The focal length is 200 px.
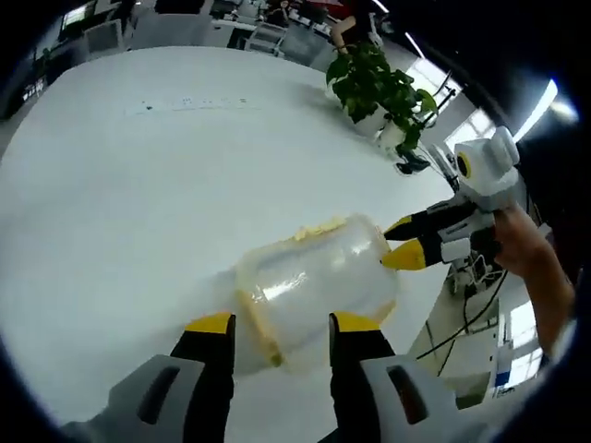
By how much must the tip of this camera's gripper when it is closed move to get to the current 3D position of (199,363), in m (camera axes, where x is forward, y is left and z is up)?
(-0.071, 0.032, -0.002)

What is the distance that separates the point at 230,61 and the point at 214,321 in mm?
724

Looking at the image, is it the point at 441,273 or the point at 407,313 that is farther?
the point at 441,273

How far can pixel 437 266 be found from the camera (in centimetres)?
39.6

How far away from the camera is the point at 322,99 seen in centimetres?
54.0

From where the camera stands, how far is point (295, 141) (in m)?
0.347

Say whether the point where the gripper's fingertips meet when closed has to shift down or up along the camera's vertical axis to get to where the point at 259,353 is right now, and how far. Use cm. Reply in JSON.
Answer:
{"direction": "down", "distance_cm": 7.9}

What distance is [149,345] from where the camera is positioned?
0.385ft

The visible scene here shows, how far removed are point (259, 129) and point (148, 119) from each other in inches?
8.20

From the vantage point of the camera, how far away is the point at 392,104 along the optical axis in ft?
1.358

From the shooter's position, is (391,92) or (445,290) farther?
(445,290)

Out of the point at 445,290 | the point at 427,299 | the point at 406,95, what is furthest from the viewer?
the point at 445,290

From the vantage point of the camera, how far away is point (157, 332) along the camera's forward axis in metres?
0.128

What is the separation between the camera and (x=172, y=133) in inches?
9.35

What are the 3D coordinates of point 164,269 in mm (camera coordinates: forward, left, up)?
(160, 127, -45)

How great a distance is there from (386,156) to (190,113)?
0.532 metres

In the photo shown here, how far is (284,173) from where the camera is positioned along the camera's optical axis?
11.50 inches

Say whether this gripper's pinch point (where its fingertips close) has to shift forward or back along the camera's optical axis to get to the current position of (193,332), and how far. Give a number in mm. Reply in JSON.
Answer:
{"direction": "back", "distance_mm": 50}

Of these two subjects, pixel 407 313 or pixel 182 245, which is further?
pixel 407 313

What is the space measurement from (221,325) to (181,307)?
0.098m

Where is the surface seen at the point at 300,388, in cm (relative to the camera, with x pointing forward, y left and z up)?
(15.6, -0.8, -17.7)

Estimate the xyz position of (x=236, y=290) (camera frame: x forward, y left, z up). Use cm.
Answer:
(18.5, 5.7, -6.7)

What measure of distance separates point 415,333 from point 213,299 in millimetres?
335

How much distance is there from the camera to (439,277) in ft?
1.242

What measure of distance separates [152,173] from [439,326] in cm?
249.8

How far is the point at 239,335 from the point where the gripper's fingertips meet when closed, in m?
0.086

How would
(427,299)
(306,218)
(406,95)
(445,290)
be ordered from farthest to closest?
(445,290) > (406,95) > (427,299) > (306,218)
